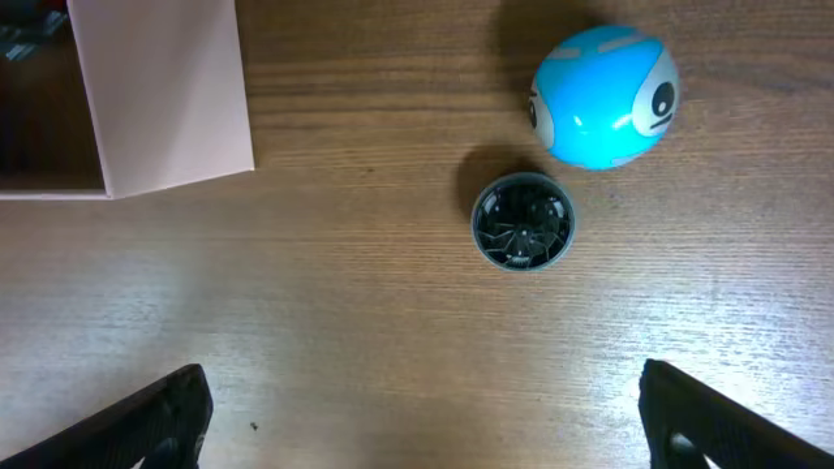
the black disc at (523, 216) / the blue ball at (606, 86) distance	7 centimeters
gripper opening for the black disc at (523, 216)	5 centimeters
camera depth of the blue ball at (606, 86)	16 centimeters
